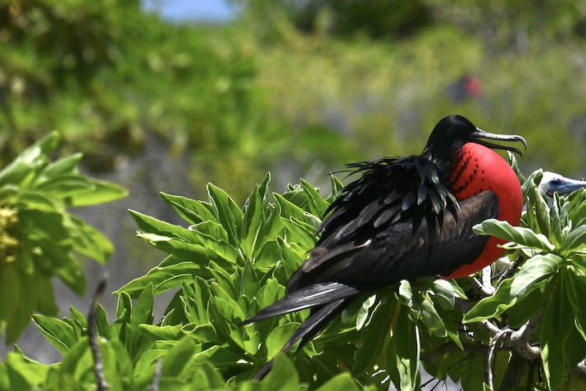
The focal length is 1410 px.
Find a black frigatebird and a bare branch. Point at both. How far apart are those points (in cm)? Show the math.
Black frigatebird: at (406, 223), depth ≈ 314.9 cm
Bare branch: at (578, 370), depth ≈ 327.7 cm
Offset in the image plane ≈ 52.6 cm
Depth offset = 327.7 - 314.9 = 12.8 cm
Total distance = sqrt(offset in the image plane^2 + depth offset^2) = sqrt(52.6^2 + 12.8^2) = 54.1 cm
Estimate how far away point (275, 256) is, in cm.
335.6
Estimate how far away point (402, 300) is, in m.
3.085
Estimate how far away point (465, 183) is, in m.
3.302
